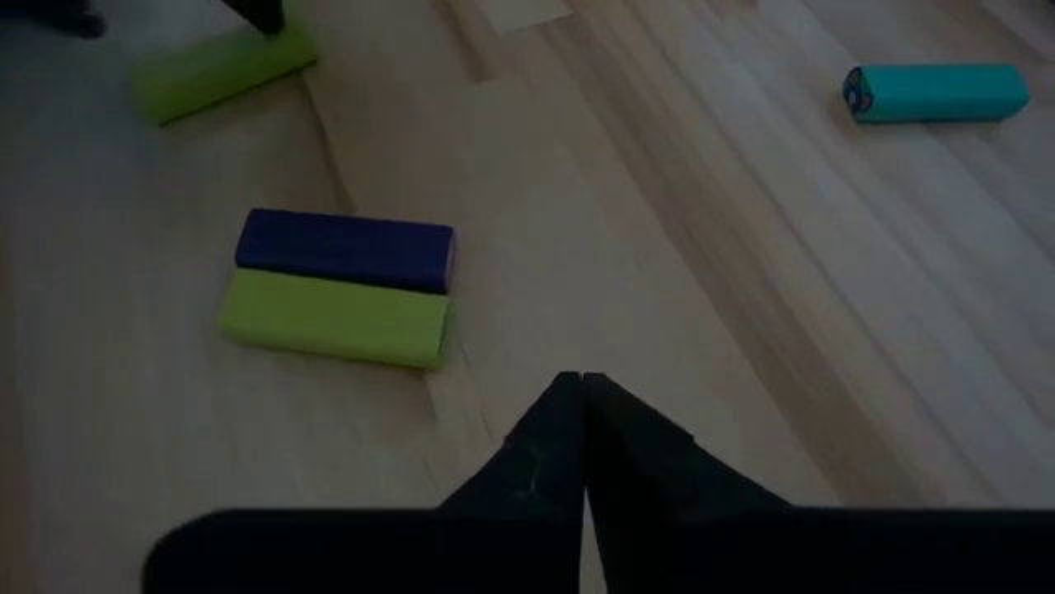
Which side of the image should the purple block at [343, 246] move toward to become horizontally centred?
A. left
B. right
B
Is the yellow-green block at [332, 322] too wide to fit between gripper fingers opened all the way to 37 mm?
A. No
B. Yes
A
